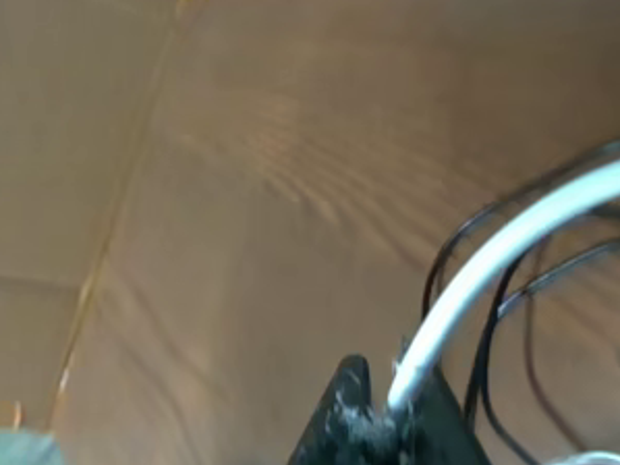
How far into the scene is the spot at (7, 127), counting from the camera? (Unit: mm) 869 millimetres.
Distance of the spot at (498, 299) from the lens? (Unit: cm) 37.5 centimetres.
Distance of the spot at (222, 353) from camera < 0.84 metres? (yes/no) Yes.
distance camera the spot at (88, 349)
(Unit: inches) 37.0 inches.
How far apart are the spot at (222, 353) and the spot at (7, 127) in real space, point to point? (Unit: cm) 45.5 centimetres.
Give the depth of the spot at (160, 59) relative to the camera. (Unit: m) 0.926 metres.
